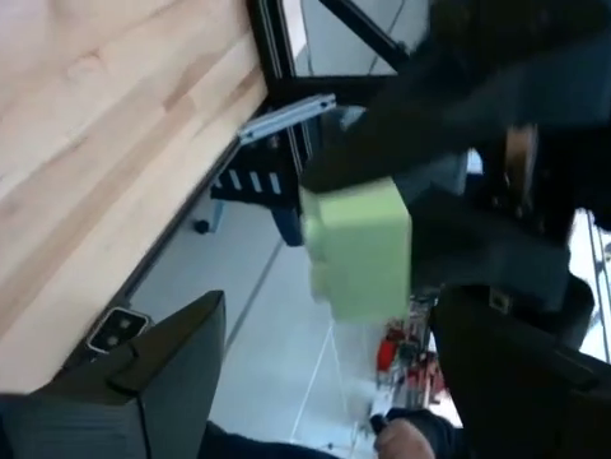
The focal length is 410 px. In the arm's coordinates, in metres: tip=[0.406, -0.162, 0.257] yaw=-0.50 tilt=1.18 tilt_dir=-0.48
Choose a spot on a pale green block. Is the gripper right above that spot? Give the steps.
Pale green block: at (357, 222)
Spot straight below the gripper: (329, 305)
Error right in the image ≈ -0.006 m (measured parallel to the ground, though from here the point appears right of the landing spot)
Error up in the image ≈ 0.026 m
Image right, in the arm's axes = (cos(yaw), sin(yaw)) = (cos(-0.50), sin(-0.50)) = (0.878, -0.479)
Image up, in the arm's axes = (-sin(yaw), cos(yaw)) = (0.479, 0.878)
Move = error right × image right + error up × image up = -0.006 × (0.878, -0.479) + 0.026 × (0.479, 0.878) = (0.007, 0.026) m
Goal = tip + move = (0.406, -0.162) + (0.007, 0.026) = (0.413, -0.136) m
Distance to move = √(0.007² + 0.026²) = 0.027 m
Lined up (within 0.02 m)? 0.027 ≥ 0.02, so no
